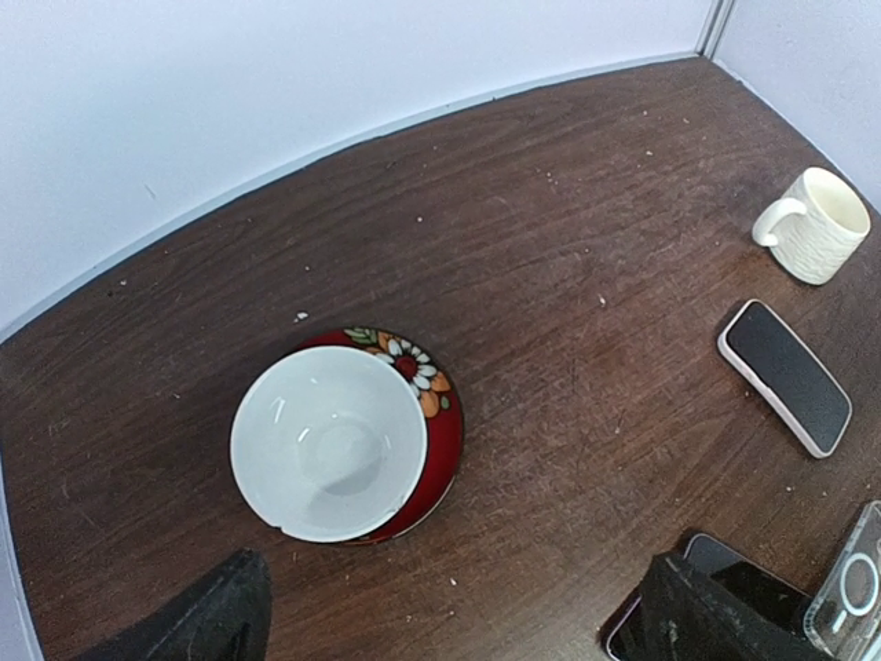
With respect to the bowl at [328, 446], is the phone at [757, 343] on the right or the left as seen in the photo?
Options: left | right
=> right
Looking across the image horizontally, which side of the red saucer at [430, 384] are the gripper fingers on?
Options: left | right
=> right
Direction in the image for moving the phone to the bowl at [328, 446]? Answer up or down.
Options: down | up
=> down
